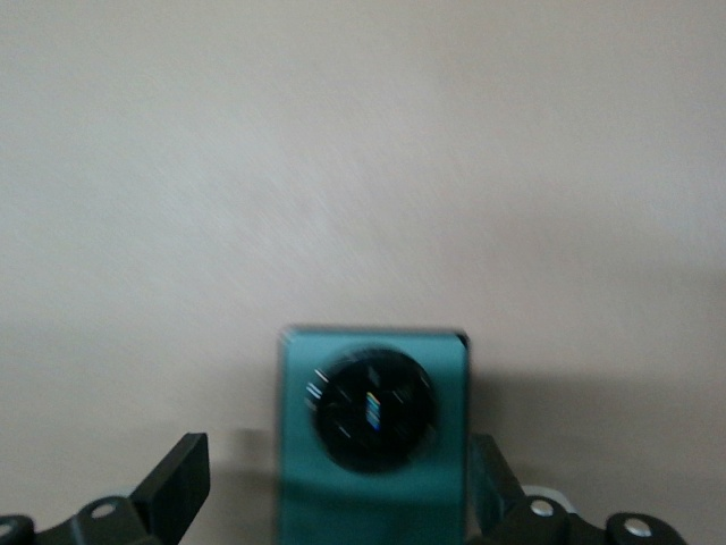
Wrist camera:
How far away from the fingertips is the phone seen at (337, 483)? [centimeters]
1.6 centimeters
